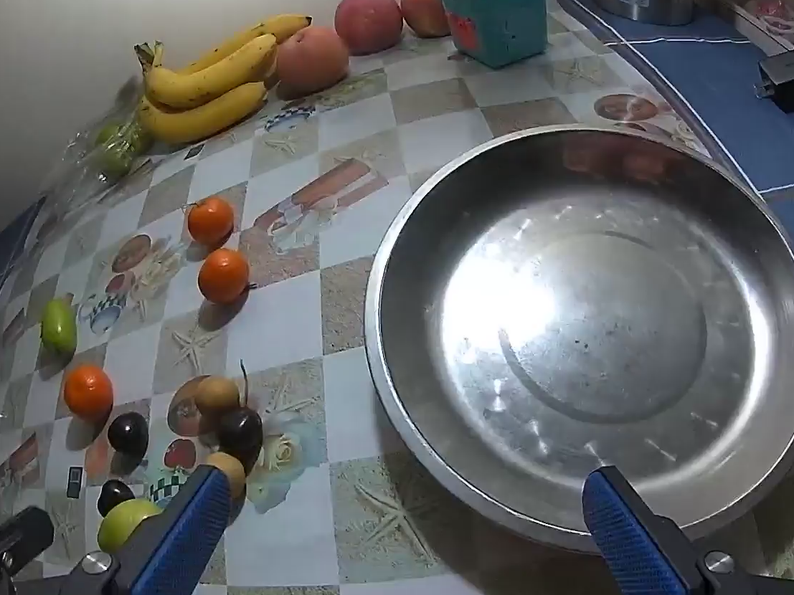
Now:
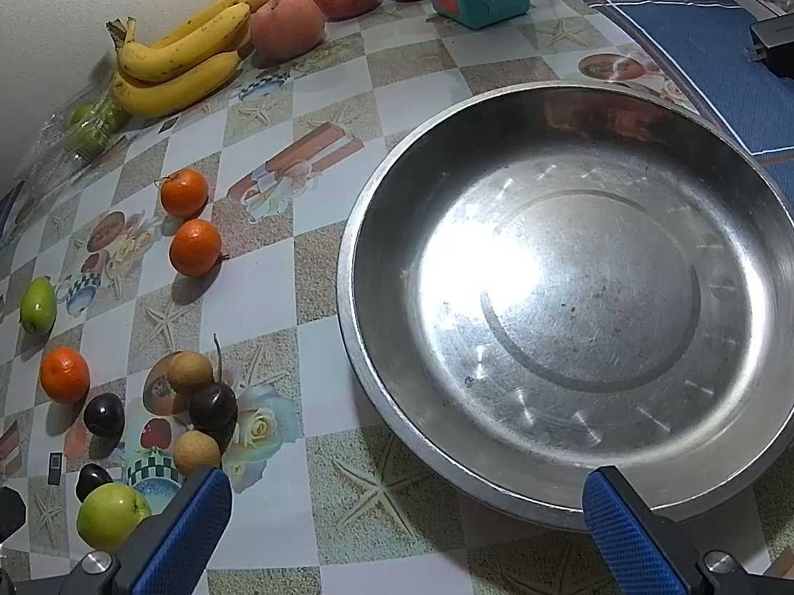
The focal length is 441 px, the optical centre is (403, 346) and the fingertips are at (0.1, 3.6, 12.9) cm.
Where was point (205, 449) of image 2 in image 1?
[230, 470]
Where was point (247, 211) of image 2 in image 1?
[274, 242]
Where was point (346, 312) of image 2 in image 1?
[372, 343]
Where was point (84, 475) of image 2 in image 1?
[107, 490]
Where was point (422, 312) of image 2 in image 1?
[443, 347]
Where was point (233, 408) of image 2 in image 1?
[259, 433]
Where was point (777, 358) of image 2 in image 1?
[778, 390]
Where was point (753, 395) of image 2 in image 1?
[755, 425]
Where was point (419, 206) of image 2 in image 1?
[442, 244]
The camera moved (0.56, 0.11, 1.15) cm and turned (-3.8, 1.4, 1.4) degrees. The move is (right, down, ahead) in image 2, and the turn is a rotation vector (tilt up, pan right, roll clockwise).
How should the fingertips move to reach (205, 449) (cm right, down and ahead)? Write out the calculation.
In image 1: (230, 470)
Lens distortion: too large to triangulate
Estimated depth ≈ 19.7 cm
Right of the camera ≈ -9.7 cm
Down from the camera ≈ 5.1 cm
Offset = (right, down, depth) - fingertips = (-9.7, 5.1, 19.7) - (0.1, 3.6, 12.9) = (-9.8, 1.5, 6.8) cm
If I closed now, would that point be between the fingertips? no
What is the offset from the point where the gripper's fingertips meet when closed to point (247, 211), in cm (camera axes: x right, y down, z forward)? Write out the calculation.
In image 1: (274, 242)
Lens distortion: too large to triangulate
Estimated depth ≈ 27.7 cm
Right of the camera ≈ -10.6 cm
Down from the camera ≈ -9.3 cm
Offset = (right, down, depth) - fingertips = (-10.6, -9.3, 27.7) - (0.1, 3.6, 12.9) = (-10.7, -12.9, 14.8) cm
If I closed now, would that point be between the fingertips? no
